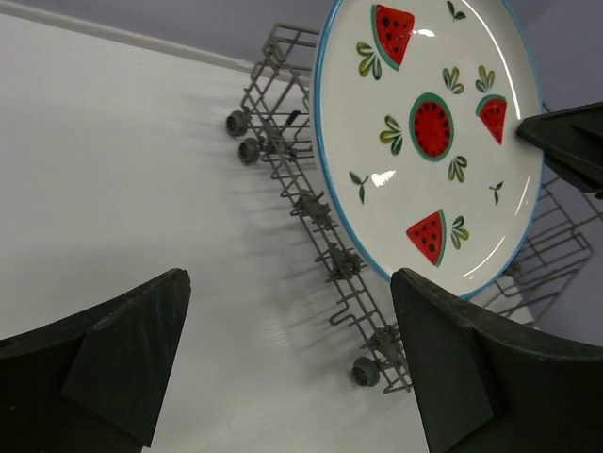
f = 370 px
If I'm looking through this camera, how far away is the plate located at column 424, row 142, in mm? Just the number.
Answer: 219
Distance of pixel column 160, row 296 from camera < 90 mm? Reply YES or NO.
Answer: NO.
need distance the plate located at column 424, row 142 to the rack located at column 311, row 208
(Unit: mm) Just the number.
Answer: 228
